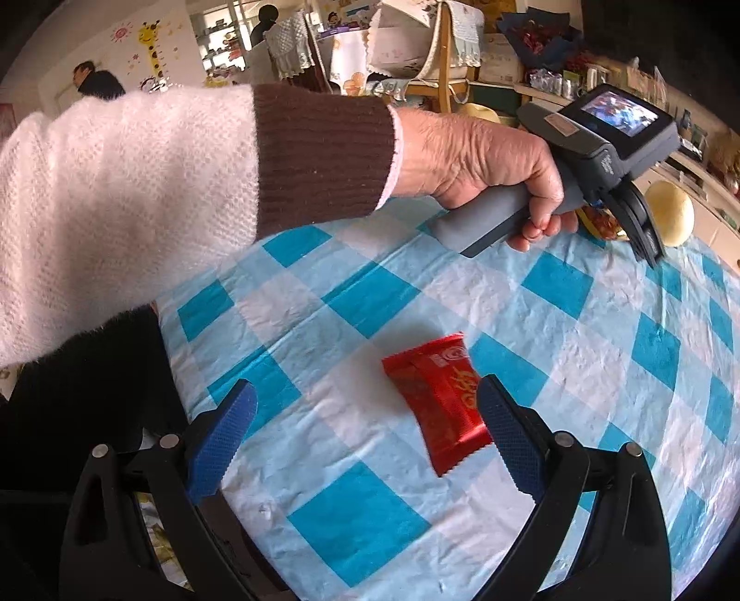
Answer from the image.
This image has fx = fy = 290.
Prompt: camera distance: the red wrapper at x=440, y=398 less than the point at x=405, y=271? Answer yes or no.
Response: yes

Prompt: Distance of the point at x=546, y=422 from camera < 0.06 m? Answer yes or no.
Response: no

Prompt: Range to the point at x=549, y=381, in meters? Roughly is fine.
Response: I'd say 0.15 m.

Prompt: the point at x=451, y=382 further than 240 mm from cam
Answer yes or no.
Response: no

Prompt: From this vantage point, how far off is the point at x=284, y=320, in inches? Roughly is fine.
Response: Looks like 8 in.

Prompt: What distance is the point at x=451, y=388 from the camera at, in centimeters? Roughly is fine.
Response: It's about 13 cm away.

